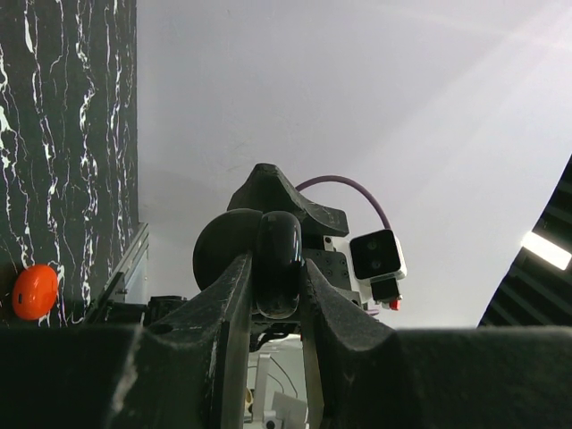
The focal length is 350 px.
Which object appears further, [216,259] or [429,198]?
[429,198]

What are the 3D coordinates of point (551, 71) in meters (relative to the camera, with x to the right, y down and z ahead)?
(0.578, -0.308, 0.734)

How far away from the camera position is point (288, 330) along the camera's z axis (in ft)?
1.163

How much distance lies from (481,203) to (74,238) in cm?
84.2

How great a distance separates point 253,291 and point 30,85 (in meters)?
0.298

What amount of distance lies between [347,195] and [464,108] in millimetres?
308

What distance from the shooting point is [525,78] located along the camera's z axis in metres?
0.733

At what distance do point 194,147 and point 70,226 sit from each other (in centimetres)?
35.4

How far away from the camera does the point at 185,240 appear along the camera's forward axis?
797 millimetres

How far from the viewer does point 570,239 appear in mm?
1788

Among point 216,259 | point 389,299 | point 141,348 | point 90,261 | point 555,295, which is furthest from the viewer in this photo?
point 555,295

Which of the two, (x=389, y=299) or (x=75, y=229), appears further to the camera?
(x=75, y=229)

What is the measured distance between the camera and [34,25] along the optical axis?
0.300 metres

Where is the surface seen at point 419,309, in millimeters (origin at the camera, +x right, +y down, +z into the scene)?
(376, 249, 935)

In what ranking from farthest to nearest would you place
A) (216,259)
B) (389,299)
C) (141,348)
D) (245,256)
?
1. (389,299)
2. (216,259)
3. (245,256)
4. (141,348)

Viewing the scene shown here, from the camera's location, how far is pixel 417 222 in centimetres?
83.5

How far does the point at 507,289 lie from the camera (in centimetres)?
218.9

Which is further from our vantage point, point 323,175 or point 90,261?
point 323,175

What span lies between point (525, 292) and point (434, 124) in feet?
6.495

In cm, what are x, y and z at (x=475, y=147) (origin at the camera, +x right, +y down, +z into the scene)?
(43.8, -15.7, 77.8)

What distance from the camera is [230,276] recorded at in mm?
115

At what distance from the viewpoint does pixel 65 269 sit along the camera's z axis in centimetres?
40.0

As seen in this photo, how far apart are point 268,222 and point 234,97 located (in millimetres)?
600
